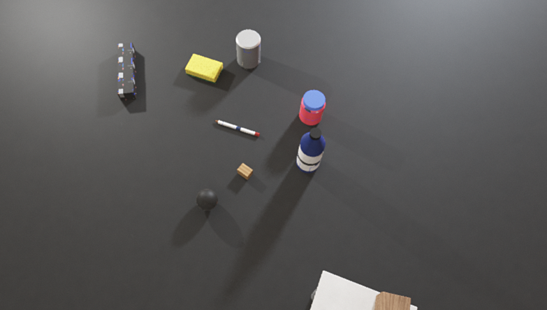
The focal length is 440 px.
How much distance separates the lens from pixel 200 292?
1094mm

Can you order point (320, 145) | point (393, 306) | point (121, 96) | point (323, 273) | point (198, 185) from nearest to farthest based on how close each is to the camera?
point (393, 306) < point (323, 273) < point (320, 145) < point (198, 185) < point (121, 96)

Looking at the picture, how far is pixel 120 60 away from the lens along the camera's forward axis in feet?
4.407

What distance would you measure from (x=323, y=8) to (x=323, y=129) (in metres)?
0.489

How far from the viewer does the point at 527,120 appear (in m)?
1.355

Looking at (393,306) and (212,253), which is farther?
(212,253)

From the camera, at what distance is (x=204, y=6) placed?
150.2 cm

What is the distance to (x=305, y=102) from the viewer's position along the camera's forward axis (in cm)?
123.6

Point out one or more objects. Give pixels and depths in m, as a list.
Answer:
- ball (207, 199): 1.140 m
- box (126, 71): 1.326 m
- can (248, 49): 1.300 m
- block (244, 171): 1.213 m

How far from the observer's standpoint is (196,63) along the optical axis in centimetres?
136.2

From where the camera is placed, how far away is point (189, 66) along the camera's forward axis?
4.448ft

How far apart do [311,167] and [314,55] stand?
1.391 ft

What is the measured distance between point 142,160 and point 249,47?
45.3cm

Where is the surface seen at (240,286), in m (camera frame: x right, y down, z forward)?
(-0.083, 0.331, 1.103)

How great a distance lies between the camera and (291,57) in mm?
1424

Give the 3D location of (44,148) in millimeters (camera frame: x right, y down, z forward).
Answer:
(-651, -18, 1246)

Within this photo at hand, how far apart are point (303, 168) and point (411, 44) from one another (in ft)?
2.012

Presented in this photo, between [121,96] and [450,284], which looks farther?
[121,96]
